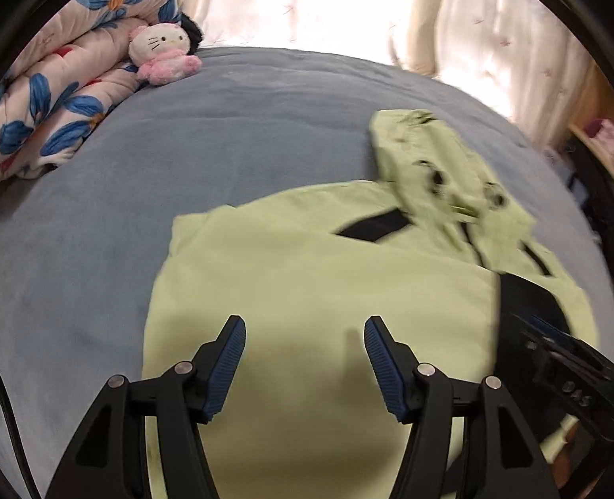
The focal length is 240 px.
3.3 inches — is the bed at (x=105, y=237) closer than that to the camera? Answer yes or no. No.
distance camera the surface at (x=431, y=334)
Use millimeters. Approximately 151 millimeters.
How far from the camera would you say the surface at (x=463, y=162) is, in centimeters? Approximately 27.1 centimeters.
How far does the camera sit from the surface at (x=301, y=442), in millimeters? Approximately 101 millimeters.
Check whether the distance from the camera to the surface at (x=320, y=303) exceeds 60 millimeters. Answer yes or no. Yes.
